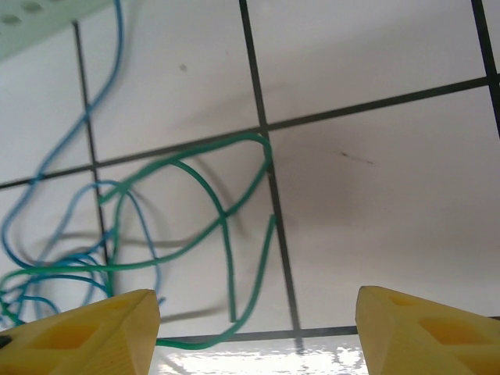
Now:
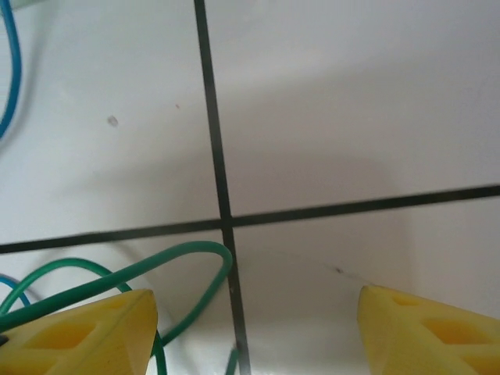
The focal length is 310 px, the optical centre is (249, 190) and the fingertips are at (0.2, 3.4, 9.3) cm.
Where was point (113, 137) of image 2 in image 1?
[185, 79]
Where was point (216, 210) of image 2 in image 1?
[256, 120]
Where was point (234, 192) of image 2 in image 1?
[268, 107]
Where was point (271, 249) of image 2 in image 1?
[295, 144]
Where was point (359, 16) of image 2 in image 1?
out of view
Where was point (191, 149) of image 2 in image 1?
[238, 82]
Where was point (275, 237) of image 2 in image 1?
[297, 135]
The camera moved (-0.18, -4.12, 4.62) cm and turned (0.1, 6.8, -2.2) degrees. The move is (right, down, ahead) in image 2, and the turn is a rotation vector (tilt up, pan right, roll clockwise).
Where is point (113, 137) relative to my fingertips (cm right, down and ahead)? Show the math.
Match in image 1: (185, 79)
Lens distortion: small
Corrected for the turn = (185, 79) rotated by (-0.1, -6.8, 2.2) degrees = (150, 73)
Parallax in y = 73 - 137 = -64 px
Pixels from centre = 73 - 190 = -117 px
Depth = (focal length * move down - pixels from centre * move ahead) / parallax = (310 * (-4.12) - (-117) * 4.62) / (-64) = (-1277.2 - (-540.54)) / (-64) = -736.66 / (-64) = 11.5 cm
Right of the camera = (x - centre x) * depth / focal length = (113 - 249) * 11.5 / 310 = -5.0 cm
Down from the camera = (y - centre y) * depth / focal length = (137 - 190) * 11.5 / 310 = -2.0 cm
Offset = (right, down, depth) - fingertips = (-5.0, -2.0, 11.5) - (0.2, 3.4, 9.3) = (-5.2, -5.4, 2.2) cm
Would the fingertips close on that exact spot? no
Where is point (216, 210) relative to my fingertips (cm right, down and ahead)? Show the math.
Match in image 1: (256, 120)
Lens distortion: small
Corrected for the turn = (256, 120) rotated by (-0.1, -6.8, 2.2) degrees = (222, 120)
Parallax in y = 120 - 210 = -90 px
Pixels from centre = 120 - 190 = -70 px
Depth = (focal length * move down - pixels from centre * move ahead) / parallax = (310 * (-4.12) - (-70) * 4.62) / (-90) = (-1277.2 - (-323.4)) / (-90) = -953.8 / (-90) = 10.6 cm
Right of the camera = (x - centre x) * depth / focal length = (216 - 249) * 10.6 / 310 = -1.1 cm
Down from the camera = (y - centre y) * depth / focal length = (210 - 190) * 10.6 / 310 = 0.7 cm
Offset = (right, down, depth) - fingertips = (-1.1, 0.7, 10.6) - (0.2, 3.4, 9.3) = (-1.3, -2.7, 1.3) cm
Would the fingertips close on that exact spot? no
